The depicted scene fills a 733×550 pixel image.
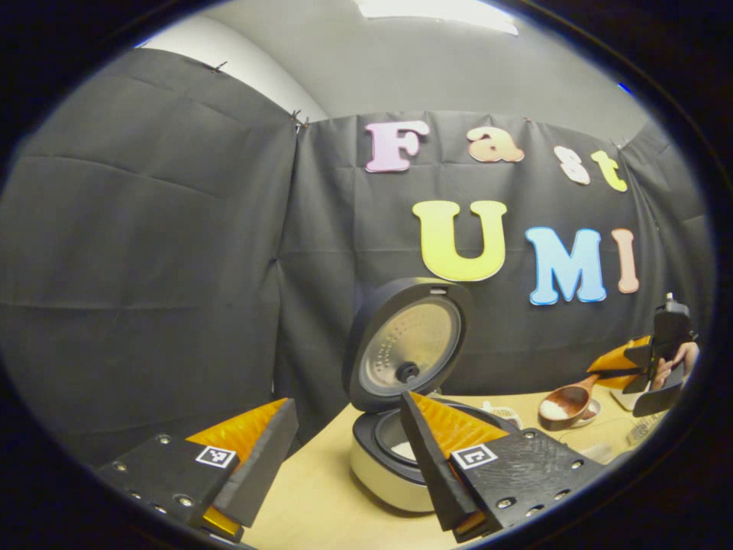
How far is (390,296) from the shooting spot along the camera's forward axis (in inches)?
12.82

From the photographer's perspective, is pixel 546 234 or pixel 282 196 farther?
pixel 282 196

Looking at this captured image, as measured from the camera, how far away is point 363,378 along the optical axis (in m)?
0.36

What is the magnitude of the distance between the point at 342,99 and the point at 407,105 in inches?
31.60

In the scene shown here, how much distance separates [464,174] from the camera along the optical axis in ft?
2.83

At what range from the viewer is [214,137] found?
0.65 m

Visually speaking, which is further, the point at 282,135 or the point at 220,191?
the point at 282,135

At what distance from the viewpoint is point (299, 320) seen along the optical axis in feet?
2.96

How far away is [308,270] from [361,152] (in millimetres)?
661

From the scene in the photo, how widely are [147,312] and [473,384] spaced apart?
1.08m

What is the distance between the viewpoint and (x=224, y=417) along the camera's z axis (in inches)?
23.02

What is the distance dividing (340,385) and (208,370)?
0.51 meters

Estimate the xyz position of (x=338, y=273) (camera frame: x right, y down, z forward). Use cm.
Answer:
(-10.3, -0.8, 89.9)

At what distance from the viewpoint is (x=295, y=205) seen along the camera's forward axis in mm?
984

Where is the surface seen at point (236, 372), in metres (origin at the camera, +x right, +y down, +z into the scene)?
(-0.435, 0.376, 0.679)

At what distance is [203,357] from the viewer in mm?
586

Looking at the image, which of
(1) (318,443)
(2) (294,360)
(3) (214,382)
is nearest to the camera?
(1) (318,443)

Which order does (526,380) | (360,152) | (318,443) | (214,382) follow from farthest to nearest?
(360,152) → (526,380) → (214,382) → (318,443)

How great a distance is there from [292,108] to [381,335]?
8.620ft

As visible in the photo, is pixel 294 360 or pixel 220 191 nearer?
pixel 220 191

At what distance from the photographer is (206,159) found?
631 millimetres

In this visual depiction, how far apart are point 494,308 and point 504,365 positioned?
0.24 metres

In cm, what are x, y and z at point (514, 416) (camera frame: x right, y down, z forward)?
(42.3, 44.0, 47.6)
